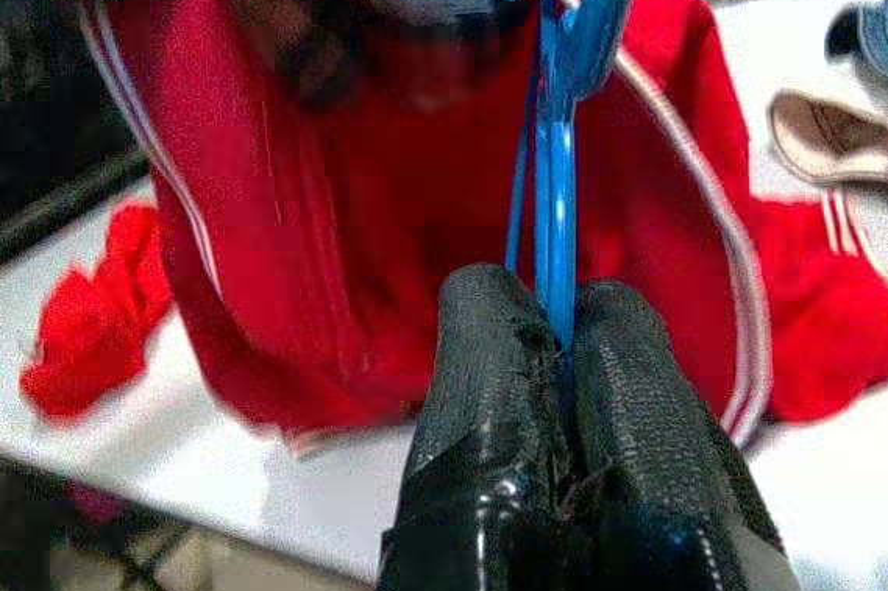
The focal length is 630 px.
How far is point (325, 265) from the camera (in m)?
0.219
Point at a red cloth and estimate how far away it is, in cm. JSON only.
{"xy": [99, 322], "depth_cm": 43.8}
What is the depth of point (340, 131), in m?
0.215
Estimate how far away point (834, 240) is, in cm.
30.5
